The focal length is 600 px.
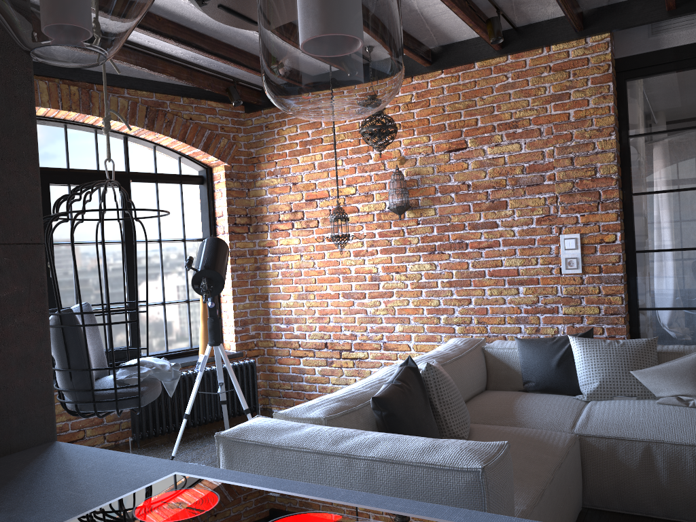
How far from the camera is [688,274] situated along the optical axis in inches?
149

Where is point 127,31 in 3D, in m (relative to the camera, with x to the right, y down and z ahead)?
(-0.42, -0.45, 1.15)

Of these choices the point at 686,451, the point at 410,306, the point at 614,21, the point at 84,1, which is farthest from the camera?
the point at 410,306

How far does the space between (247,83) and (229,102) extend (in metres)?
0.33

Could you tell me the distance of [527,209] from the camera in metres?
4.07

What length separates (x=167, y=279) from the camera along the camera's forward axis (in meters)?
41.1

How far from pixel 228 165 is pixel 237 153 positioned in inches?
6.4

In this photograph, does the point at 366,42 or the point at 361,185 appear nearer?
the point at 366,42

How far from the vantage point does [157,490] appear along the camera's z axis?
44.6 inches

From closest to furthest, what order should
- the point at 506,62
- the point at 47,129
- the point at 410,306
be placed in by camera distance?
1. the point at 506,62
2. the point at 410,306
3. the point at 47,129

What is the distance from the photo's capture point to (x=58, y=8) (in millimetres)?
1032

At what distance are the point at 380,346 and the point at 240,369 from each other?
1.18 metres

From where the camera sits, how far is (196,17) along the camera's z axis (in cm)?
355

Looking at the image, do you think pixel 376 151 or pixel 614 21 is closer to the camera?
pixel 614 21

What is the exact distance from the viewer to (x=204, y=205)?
208 inches

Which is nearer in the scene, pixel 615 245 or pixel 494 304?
pixel 615 245

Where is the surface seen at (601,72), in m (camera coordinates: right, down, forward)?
(1.60, -1.21, 3.80)

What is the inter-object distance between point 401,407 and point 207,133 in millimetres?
3308

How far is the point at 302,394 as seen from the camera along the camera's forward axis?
200 inches

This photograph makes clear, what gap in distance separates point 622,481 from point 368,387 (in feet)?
4.06

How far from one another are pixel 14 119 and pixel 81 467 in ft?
2.79

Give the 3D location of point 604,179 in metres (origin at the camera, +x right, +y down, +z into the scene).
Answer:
(1.63, -0.54, 3.82)

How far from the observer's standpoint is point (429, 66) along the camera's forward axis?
14.2 feet
